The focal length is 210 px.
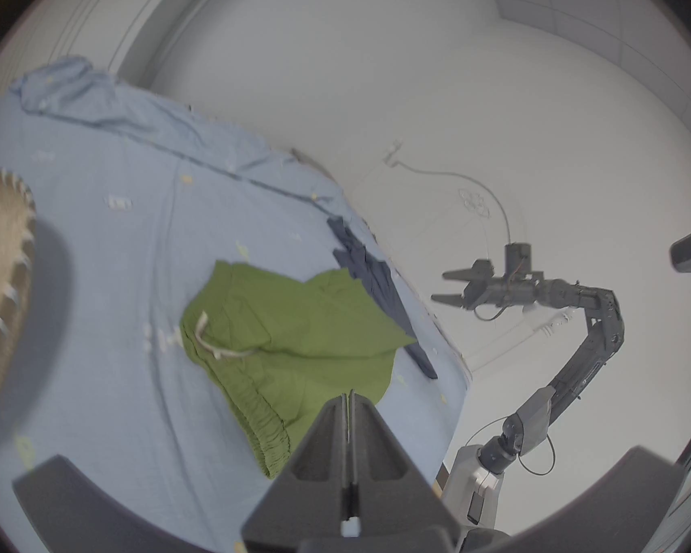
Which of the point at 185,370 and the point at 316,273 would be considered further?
the point at 316,273

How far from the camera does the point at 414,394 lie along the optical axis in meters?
0.46

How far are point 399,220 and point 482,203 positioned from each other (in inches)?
18.48

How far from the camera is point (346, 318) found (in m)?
0.44

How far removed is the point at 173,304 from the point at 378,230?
1195mm

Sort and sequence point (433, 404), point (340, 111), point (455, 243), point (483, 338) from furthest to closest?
point (340, 111) > point (455, 243) > point (483, 338) > point (433, 404)

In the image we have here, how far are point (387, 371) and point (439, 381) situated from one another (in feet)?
1.00

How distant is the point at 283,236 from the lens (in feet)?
1.73

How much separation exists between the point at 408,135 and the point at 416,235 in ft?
2.48

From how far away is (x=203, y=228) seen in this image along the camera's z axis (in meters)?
0.34

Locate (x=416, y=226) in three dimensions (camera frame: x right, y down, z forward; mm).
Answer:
(399, -283, 1133)

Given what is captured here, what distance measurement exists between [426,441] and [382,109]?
202.6 centimetres

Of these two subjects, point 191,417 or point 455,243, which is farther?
point 455,243

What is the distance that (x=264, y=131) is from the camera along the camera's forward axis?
1.33m

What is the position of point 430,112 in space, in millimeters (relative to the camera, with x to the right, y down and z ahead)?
(569, -1125, 1164)

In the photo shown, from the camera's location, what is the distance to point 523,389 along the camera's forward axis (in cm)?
67.1

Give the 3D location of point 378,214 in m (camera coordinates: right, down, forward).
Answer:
(0.208, -0.397, 1.307)

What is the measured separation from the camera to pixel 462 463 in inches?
13.56

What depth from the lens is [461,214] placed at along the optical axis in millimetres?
987

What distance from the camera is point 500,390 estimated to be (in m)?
0.73

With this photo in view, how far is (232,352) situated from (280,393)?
0.07 meters

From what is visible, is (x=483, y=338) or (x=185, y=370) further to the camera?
(x=483, y=338)

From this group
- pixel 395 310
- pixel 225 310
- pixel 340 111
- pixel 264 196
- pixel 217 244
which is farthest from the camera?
pixel 340 111
